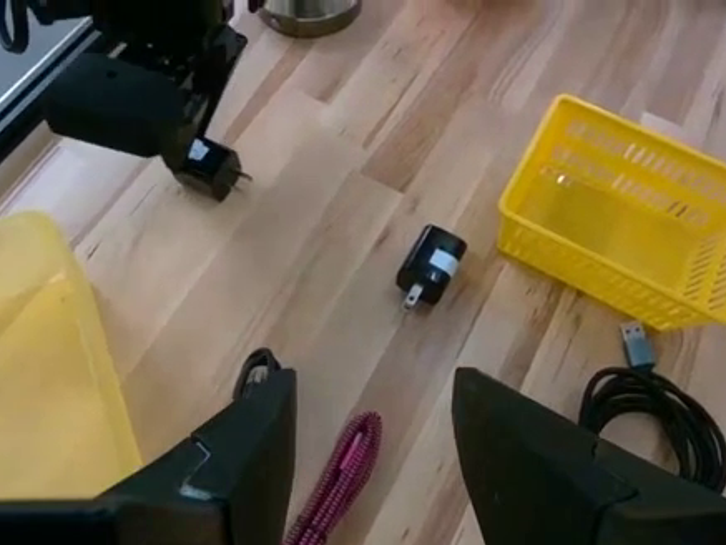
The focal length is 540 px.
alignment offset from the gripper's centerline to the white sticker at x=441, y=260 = Right by 5.7 cm, then down by 3.8 cm.
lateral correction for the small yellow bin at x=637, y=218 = Right by 21.8 cm.
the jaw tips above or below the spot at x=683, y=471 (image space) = Above.
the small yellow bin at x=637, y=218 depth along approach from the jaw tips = 30.9 cm.
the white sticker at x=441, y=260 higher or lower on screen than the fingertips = Higher.
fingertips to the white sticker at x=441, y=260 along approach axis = 24.4 cm.
